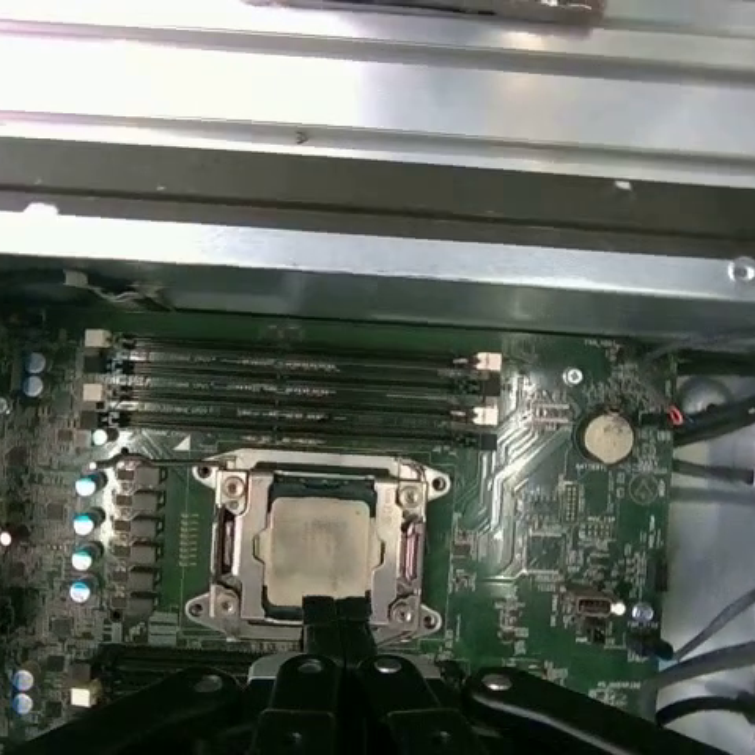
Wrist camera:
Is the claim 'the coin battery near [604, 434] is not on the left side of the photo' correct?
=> Yes
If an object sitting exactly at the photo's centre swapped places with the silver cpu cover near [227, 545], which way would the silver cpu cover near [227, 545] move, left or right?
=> Right
